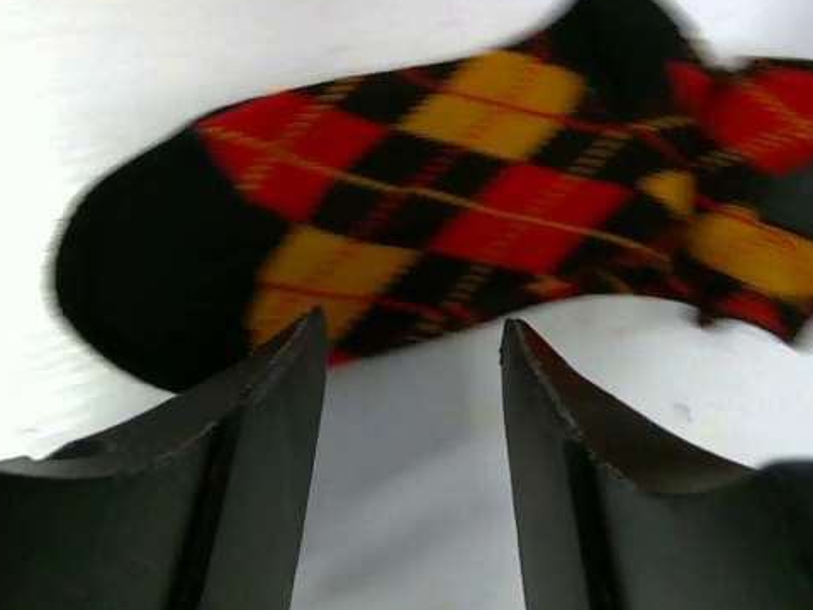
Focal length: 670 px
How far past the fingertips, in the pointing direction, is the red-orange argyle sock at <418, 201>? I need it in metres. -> 0.048
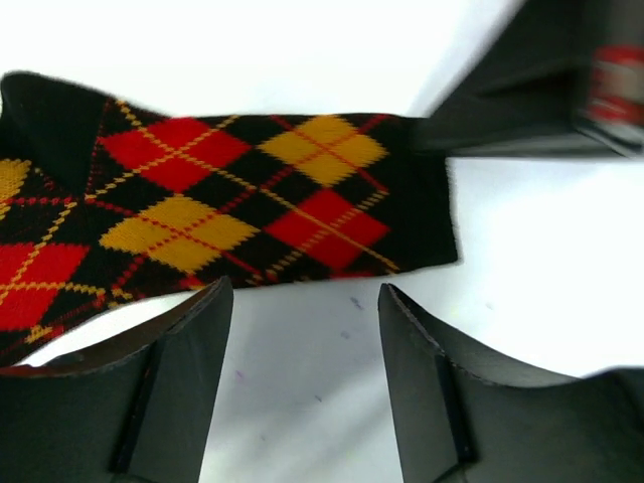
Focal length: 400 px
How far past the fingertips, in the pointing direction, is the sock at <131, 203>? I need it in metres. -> 0.040
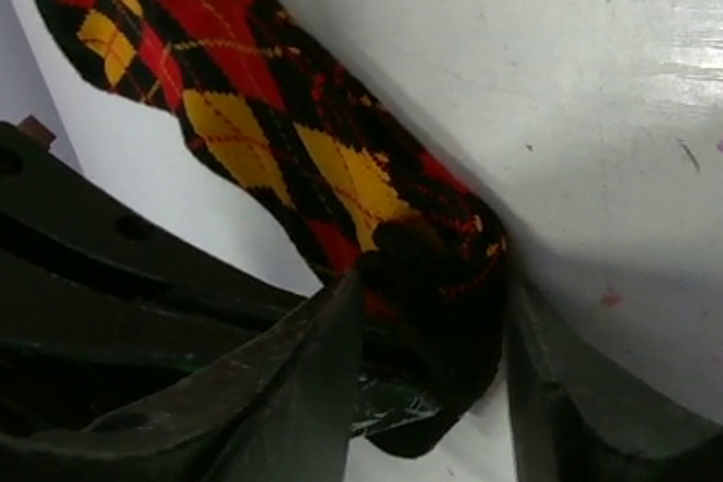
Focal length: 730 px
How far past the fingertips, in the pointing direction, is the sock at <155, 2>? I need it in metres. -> 0.072
